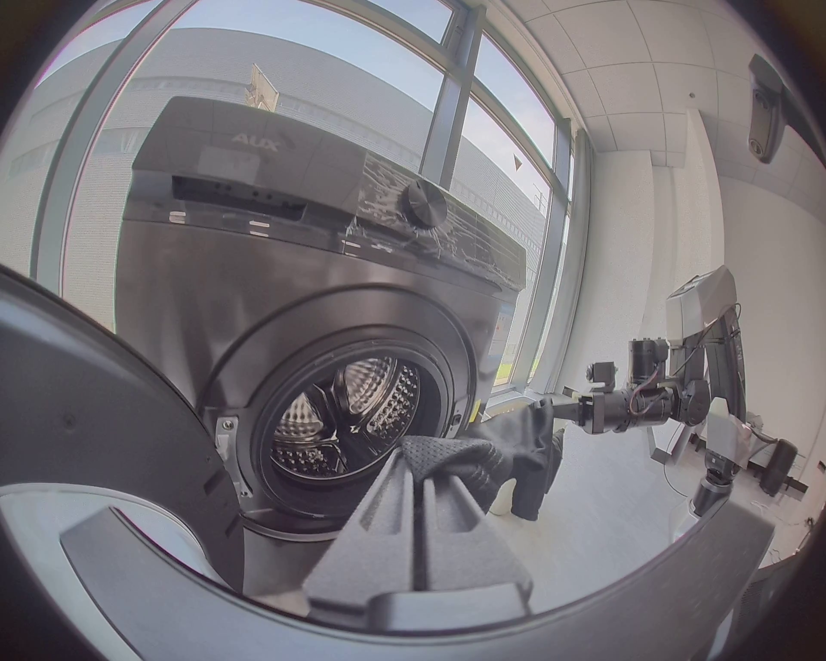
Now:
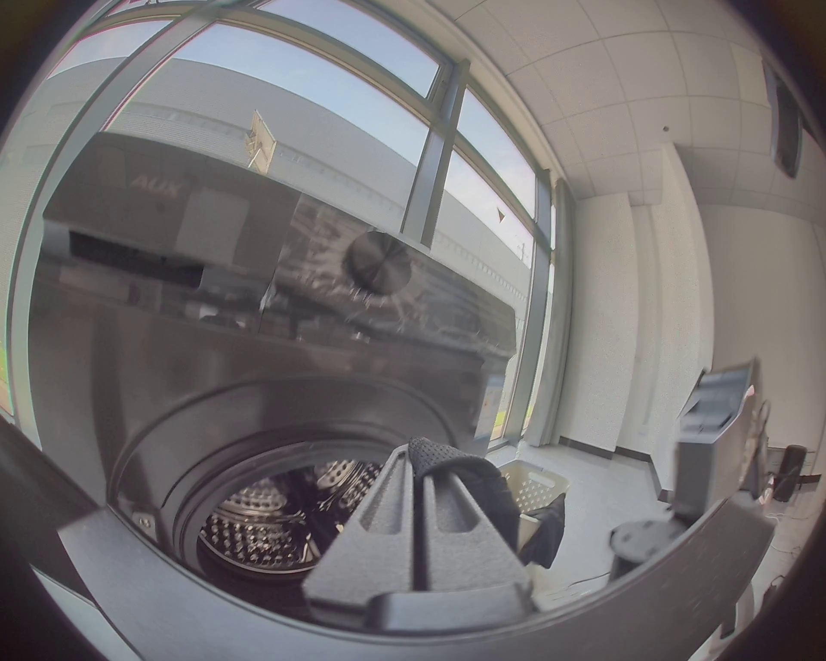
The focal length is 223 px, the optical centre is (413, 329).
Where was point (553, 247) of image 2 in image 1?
[569, 198]
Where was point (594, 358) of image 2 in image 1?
[603, 313]
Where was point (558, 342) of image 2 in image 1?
[569, 294]
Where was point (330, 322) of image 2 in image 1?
[391, 247]
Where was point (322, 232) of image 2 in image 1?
[384, 180]
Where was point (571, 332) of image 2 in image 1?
[583, 285]
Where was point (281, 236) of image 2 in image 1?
[357, 183]
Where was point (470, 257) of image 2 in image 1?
[485, 204]
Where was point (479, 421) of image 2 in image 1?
[492, 342]
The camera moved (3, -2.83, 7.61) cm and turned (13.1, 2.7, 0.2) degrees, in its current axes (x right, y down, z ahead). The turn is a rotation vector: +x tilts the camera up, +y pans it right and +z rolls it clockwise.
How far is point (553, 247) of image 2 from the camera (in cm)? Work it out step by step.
In image 1: (569, 198)
Lens distortion: too large to triangulate
Estimated depth ≈ 210.0 cm
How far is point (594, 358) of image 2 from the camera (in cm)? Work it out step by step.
In image 1: (603, 313)
Lens distortion: too large to triangulate
Estimated depth ≈ 184.1 cm
